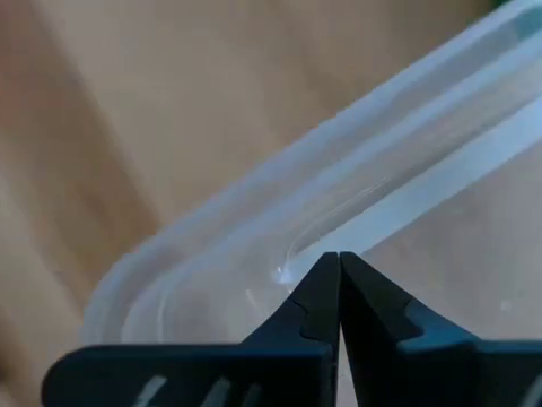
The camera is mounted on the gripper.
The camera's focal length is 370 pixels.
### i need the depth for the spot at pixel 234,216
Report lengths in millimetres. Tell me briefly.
The spot at pixel 234,216 is at a depth of 131 mm.

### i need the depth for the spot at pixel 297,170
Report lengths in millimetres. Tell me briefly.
The spot at pixel 297,170 is at a depth of 126 mm.

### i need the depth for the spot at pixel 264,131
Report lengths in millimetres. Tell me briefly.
The spot at pixel 264,131 is at a depth of 127 mm.

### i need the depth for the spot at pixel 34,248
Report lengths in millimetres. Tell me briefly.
The spot at pixel 34,248 is at a depth of 142 mm.

